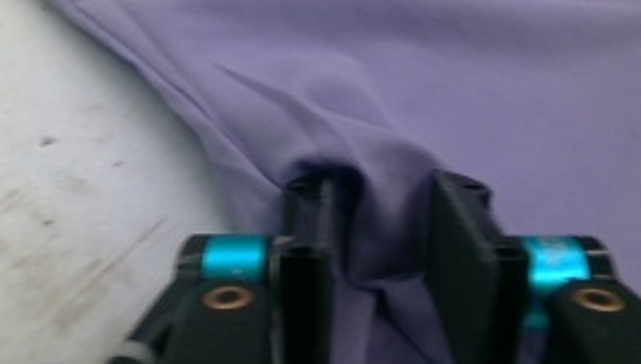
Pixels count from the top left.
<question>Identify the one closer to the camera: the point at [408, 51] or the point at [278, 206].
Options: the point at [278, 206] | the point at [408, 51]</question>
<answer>the point at [278, 206]</answer>
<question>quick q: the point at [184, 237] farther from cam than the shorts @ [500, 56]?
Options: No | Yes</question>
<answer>No</answer>
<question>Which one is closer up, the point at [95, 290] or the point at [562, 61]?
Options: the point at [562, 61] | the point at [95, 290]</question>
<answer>the point at [95, 290]</answer>
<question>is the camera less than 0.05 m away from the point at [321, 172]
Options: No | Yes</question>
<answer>No</answer>
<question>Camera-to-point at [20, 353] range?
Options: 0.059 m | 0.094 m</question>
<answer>0.094 m</answer>
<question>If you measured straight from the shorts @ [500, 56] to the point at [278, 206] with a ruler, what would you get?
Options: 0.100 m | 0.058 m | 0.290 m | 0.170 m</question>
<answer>0.100 m</answer>
